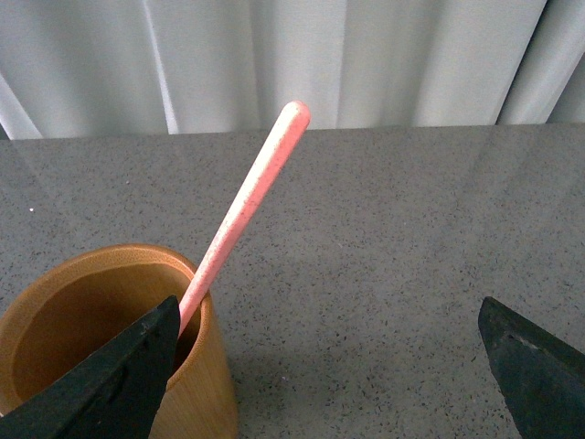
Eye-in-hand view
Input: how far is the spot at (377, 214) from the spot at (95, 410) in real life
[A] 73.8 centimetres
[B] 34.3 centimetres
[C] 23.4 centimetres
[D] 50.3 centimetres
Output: B
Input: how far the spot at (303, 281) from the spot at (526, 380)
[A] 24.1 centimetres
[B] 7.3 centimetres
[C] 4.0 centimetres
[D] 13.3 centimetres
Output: A
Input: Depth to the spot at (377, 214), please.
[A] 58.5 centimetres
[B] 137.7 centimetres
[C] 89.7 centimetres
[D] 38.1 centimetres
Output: D
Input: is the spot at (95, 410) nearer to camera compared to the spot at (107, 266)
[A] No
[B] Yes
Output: B
